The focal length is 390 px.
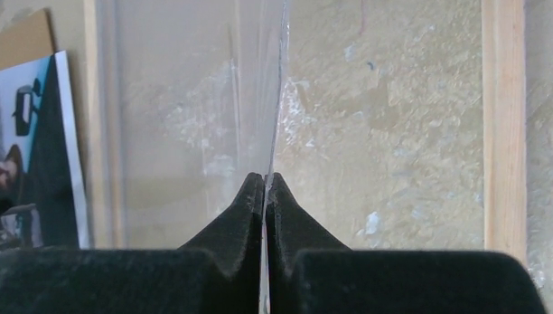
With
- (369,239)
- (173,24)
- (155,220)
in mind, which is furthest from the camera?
(155,220)

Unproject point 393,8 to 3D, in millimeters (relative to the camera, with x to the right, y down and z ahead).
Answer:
(76, -97, 253)

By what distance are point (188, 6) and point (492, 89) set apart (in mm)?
234

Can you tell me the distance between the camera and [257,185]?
4.99 inches

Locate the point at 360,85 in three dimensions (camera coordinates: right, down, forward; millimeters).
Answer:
(57, -49, 266)

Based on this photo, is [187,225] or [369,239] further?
[187,225]

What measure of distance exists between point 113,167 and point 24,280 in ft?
1.179

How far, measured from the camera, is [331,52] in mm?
273

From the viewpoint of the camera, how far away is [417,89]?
0.252 meters

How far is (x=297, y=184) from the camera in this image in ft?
0.955

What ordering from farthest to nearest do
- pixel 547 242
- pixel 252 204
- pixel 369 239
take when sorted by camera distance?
pixel 369 239 > pixel 547 242 > pixel 252 204

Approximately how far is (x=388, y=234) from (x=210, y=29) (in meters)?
0.205

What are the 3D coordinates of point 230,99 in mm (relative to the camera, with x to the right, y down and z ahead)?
(-36, -45, 309)

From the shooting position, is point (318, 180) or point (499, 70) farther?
point (318, 180)

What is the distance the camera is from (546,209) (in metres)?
0.229

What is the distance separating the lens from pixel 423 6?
246 millimetres

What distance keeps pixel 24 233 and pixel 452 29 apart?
0.456 metres

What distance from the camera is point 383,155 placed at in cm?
26.4

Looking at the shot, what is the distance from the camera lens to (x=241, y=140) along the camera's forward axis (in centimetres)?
30.8

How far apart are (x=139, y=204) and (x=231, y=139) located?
11.5 cm

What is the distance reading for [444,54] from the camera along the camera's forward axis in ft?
0.798

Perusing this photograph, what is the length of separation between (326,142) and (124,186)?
0.200 metres

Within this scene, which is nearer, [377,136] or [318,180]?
[377,136]
